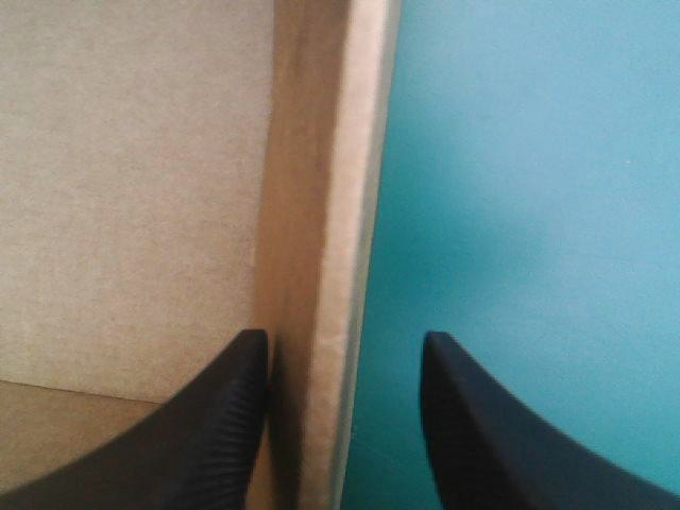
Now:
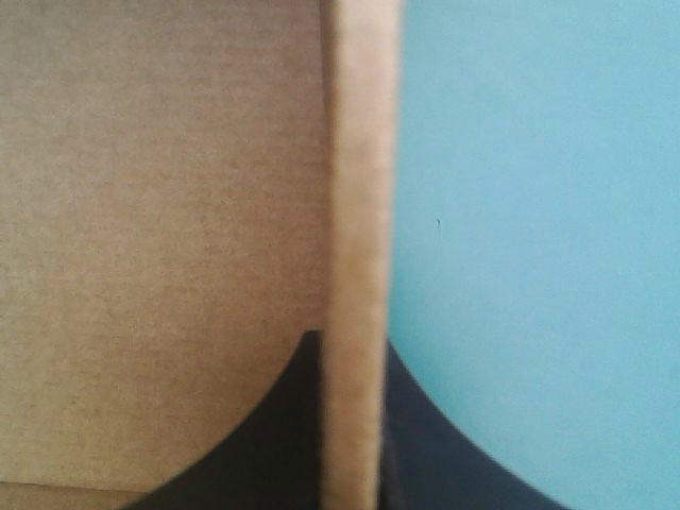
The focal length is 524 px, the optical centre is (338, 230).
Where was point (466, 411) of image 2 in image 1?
[575, 294]
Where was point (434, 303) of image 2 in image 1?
[523, 90]
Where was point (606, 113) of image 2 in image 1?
out of view
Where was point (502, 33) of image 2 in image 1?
out of view
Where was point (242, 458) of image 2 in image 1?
on the gripper
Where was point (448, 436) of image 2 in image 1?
on the gripper
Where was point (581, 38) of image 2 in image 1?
out of view
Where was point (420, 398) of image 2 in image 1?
on the gripper
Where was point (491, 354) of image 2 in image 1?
[635, 188]
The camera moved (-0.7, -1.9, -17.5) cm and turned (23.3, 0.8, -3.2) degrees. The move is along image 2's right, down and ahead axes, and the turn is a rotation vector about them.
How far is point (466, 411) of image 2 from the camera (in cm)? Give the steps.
Match in image 1: (575, 294)
Lens distortion: small
With the camera's turn undone = (575, 294) rotated by (-23.3, -0.8, 3.2) degrees = (591, 550)
Parallax in y = 550 - 411 = 139 px
Pixels from centre = 550 - 230 = 320 px
Depth = (focal length * move down - pixels from centre * move ahead) / parallax = (524 * (-1.9) - 320 * (-17.5)) / 139 = (-995.6 - (-5600)) / 139 = 4604.4 / 139 = 33.1 cm
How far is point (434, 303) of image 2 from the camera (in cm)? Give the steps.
Match in image 1: (523, 90)
Lens distortion: small
With the camera's turn undone = (523, 90) rotated by (-23.3, -0.8, 3.2) degrees = (513, 317)
Parallax in x = 513 - 434 = 79 px
Pixels from centre = 513 - 338 = 175 px
Depth = (focal length * move right - pixels from centre * move ahead) / parallax = (524 * (-0.7) - 175 * (-17.5)) / 79 = (-366.8 - (-3062.5)) / 79 = 2695.7 / 79 = 34.1 cm
